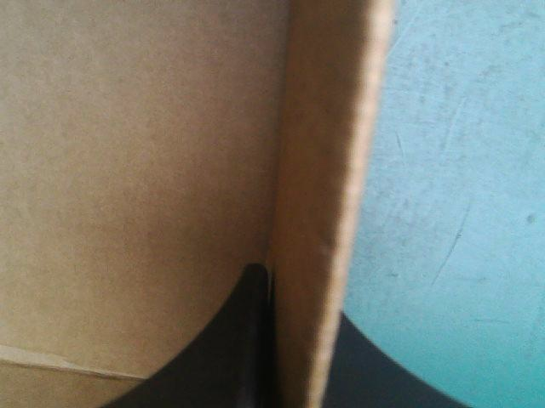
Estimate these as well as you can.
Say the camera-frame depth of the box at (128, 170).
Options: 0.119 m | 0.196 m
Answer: 0.196 m
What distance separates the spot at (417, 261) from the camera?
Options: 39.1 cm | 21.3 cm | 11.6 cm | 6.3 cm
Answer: 21.3 cm
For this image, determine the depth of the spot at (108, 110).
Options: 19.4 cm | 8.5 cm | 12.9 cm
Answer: 19.4 cm
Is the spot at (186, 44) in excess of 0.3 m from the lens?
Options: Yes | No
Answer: No
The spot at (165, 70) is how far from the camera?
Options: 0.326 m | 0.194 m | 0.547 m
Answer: 0.194 m
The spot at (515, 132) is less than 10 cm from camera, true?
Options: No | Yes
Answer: No
